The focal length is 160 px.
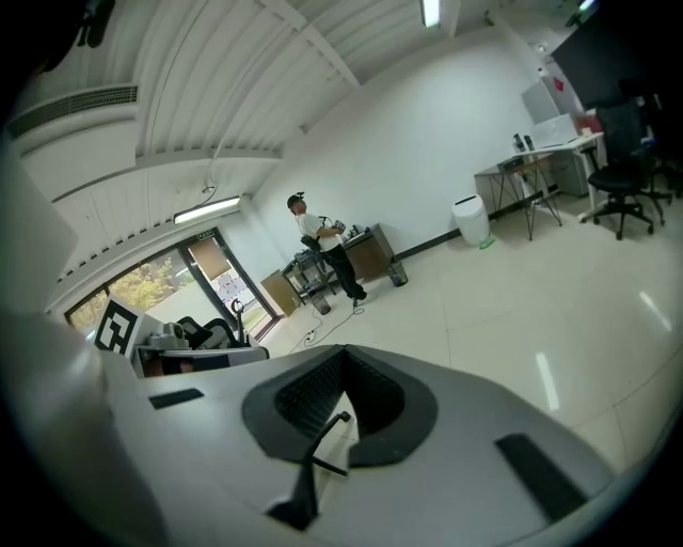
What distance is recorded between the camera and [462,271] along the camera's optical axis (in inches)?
57.86

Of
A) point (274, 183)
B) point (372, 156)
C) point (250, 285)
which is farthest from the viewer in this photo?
point (250, 285)

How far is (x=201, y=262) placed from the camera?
8.725 ft

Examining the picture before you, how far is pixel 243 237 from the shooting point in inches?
131.98

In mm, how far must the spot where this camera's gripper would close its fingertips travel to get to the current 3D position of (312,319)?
2685

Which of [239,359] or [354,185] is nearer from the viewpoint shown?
[239,359]

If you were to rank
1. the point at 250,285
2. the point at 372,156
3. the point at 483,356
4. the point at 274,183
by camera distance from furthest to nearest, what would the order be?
the point at 250,285
the point at 274,183
the point at 372,156
the point at 483,356

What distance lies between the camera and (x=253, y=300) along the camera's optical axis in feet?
11.024

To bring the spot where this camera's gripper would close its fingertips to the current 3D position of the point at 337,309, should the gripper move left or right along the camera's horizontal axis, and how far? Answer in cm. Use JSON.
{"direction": "left", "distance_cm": 8.8}

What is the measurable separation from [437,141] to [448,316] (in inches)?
87.12

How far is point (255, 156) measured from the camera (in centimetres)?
208.8

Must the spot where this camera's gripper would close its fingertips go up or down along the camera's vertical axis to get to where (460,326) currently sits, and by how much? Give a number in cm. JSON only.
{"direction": "down", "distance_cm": 36.7}

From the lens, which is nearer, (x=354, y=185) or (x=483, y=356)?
(x=483, y=356)

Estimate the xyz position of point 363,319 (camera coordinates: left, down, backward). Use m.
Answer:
(-0.227, 0.591, -1.825)

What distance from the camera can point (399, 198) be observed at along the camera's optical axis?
7.383ft

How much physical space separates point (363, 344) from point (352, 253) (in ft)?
4.689

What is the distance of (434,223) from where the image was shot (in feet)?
7.278

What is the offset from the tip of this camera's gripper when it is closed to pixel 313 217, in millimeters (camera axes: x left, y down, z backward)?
(352, -660, -1721)

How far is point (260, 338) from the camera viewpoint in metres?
3.092

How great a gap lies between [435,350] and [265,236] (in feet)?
12.271

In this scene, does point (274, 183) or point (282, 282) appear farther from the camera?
point (282, 282)

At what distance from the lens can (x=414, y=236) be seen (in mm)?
2435

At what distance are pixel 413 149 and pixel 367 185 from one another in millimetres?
856

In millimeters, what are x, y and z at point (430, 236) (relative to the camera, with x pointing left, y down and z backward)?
(-1358, -510, -2332)

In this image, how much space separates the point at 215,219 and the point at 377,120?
366.1 centimetres

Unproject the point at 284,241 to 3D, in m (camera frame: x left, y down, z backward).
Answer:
(1.359, -0.622, -3.539)

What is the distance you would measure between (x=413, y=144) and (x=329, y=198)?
156.4 centimetres
